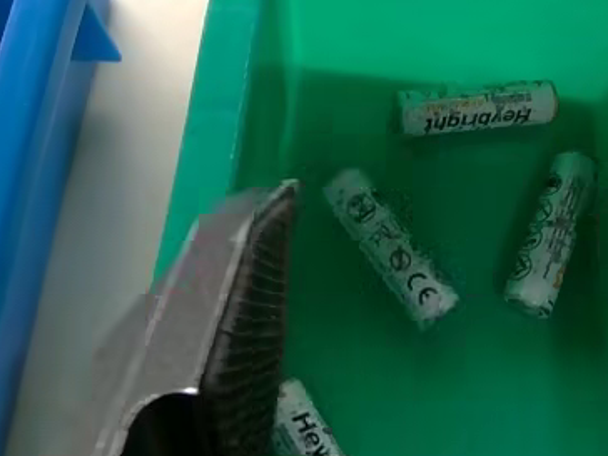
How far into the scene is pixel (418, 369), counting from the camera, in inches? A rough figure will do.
8
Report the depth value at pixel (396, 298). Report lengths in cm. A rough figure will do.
20
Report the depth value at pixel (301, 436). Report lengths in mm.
180
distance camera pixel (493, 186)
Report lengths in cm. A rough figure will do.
22
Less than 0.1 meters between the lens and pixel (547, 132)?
no
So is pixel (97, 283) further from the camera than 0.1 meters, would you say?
yes
